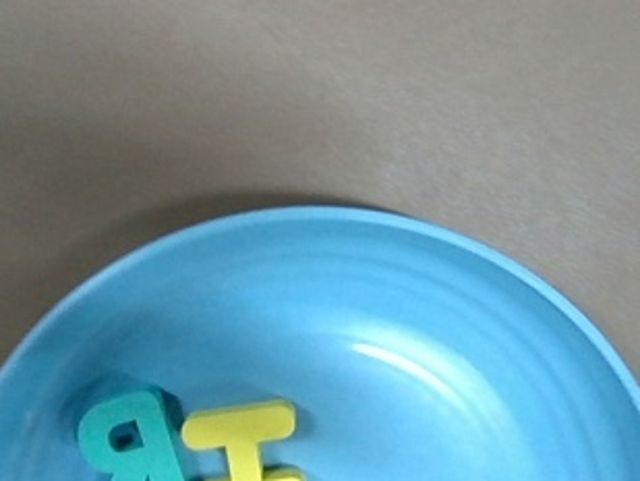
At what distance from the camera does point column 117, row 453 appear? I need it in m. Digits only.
0.219
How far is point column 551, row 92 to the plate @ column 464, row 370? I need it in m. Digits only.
0.081
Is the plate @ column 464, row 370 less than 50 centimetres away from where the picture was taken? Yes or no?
Yes
